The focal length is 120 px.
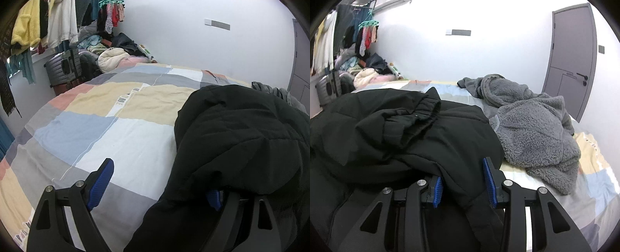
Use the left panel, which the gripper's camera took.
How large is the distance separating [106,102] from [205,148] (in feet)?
1.107

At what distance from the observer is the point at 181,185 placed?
9.7 cm

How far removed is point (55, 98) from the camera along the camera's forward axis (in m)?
0.406

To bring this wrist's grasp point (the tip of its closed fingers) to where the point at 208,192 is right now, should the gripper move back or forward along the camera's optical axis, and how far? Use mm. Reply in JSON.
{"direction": "back", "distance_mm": 54}

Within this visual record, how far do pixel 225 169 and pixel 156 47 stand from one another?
1.787 m

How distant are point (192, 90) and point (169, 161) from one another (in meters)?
0.314

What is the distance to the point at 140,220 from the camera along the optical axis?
0.119 m

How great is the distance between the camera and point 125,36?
129.2cm

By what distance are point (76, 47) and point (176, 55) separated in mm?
1438

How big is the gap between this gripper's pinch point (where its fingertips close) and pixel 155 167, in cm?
6.5

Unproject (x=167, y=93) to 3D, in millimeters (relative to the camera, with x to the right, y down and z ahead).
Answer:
(46, -114, 380)

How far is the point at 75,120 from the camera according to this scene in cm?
28.9

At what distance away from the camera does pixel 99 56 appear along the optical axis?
123.0 cm

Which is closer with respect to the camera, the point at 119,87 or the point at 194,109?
the point at 194,109

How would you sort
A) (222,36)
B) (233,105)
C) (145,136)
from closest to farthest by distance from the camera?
(233,105) < (145,136) < (222,36)

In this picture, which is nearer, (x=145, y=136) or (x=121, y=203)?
(x=121, y=203)

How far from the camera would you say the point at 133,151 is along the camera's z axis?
0.698ft

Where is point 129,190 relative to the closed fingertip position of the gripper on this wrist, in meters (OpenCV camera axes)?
(-0.035, 0.056, 0.024)

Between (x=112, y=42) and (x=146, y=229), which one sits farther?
(x=112, y=42)

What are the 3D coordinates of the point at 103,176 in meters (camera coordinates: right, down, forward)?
(-0.040, 0.039, 0.082)

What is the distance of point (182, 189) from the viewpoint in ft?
0.315

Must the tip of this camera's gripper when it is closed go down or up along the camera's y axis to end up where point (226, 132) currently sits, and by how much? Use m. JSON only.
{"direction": "up", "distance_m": 0.030}

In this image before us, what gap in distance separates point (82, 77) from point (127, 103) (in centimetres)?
137.7

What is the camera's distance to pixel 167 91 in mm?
391

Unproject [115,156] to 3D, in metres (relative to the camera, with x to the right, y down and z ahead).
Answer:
(-0.068, 0.052, 0.202)

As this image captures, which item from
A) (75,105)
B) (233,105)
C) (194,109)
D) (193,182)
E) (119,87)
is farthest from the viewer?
(119,87)

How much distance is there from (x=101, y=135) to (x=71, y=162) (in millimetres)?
90
